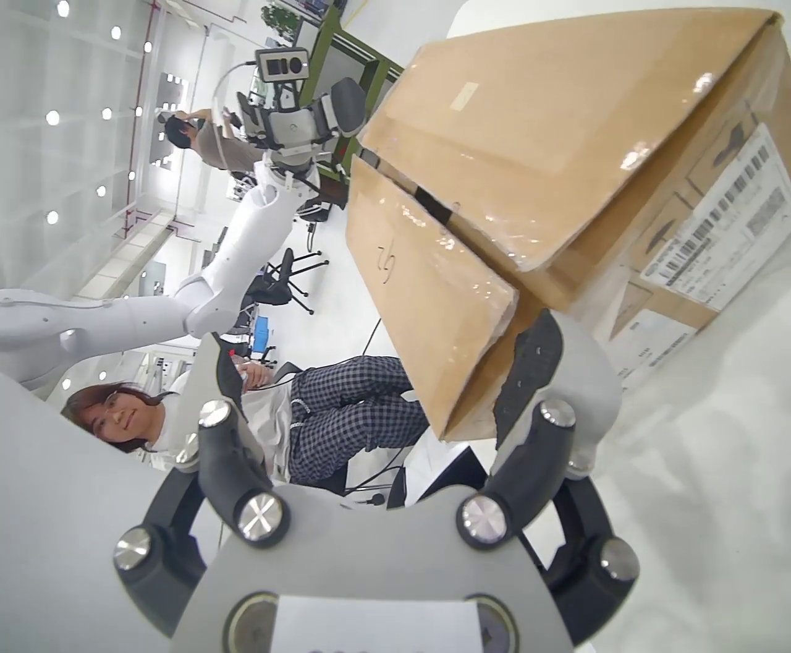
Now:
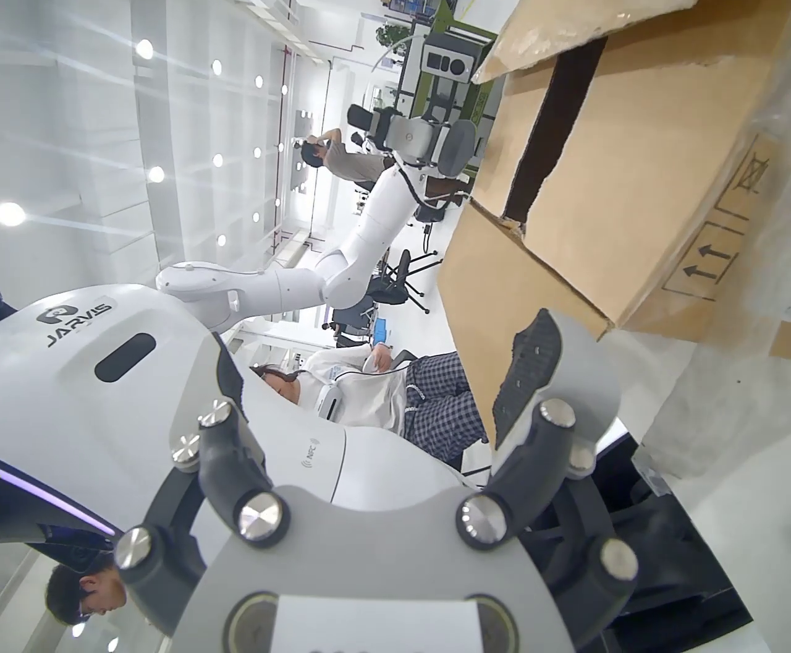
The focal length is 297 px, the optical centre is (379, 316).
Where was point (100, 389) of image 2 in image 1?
out of view
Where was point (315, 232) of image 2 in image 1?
[181, 215]
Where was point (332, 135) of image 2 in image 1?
[205, 115]
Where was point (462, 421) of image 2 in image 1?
[347, 435]
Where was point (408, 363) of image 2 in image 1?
[292, 377]
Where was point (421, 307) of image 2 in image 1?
[306, 307]
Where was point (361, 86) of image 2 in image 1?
[244, 61]
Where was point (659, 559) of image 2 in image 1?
hidden
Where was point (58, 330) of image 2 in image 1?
out of view
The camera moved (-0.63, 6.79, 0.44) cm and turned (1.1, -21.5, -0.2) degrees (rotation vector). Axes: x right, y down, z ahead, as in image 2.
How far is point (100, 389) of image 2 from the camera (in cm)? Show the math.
Match in image 1: out of view, so can't triangulate
Estimated depth: about 26.7 cm
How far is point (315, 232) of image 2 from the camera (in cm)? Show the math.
Match in image 1: (181, 215)
Lens distortion: small
Without the rotation = (181, 215) rotated by (-1.1, 21.5, 0.2) degrees = (316, 235)
Parallax in y = 235 - 232 = 3 px, too small to triangulate
Estimated depth: about 642.5 cm
